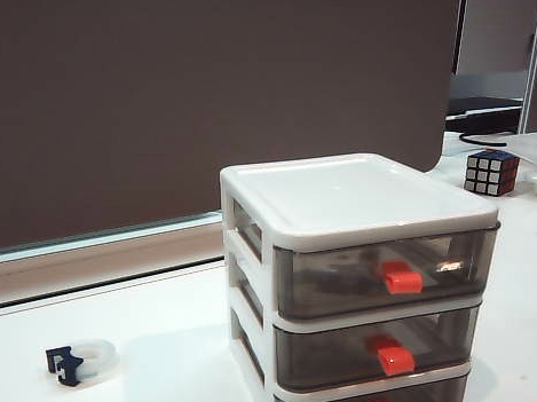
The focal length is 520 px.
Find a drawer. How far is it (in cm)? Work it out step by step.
Position in the image: (338, 357)
Opposite edges: (276, 360), (472, 341)
Size in the image = √((472 - 276)² + (360 - 341)²) = 197 px
Physical size ≈ 12.5 cm
Distance from the camera = focal length · physical size / size in the image = 520 · 12.5 / 197 = 33.0 cm
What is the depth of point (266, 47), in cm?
68.7
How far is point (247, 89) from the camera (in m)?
0.70
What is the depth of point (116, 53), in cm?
61.3
